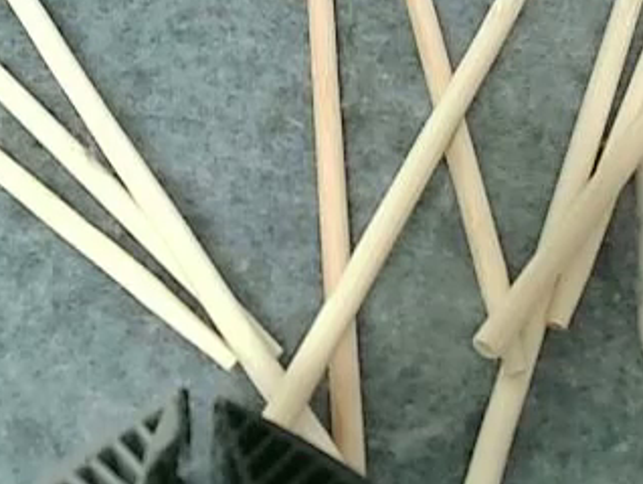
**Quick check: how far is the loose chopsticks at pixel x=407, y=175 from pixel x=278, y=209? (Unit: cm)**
2.8 cm

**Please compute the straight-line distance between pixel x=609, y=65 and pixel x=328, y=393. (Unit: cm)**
9.6 cm

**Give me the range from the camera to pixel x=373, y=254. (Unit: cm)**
18.0 cm

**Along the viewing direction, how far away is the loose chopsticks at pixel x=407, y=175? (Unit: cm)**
18.9 cm

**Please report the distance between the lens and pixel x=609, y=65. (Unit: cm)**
20.3 cm

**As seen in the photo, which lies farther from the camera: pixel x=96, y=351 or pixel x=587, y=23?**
pixel x=587, y=23

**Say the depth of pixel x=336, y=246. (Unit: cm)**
18.4 cm

